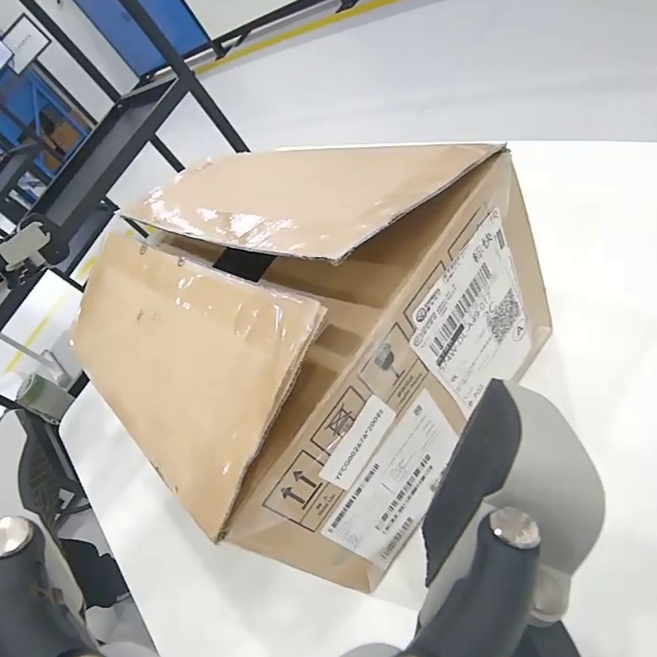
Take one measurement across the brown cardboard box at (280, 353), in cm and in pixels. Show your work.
Real size ≈ 23.2 cm
Endpoints: (180, 499), (424, 145)
Size in pixels = √((424 − 180)² + (499 − 145)²) = 430 px
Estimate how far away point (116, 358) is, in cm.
32.3
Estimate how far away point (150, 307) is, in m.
0.308
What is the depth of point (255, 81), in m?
2.872
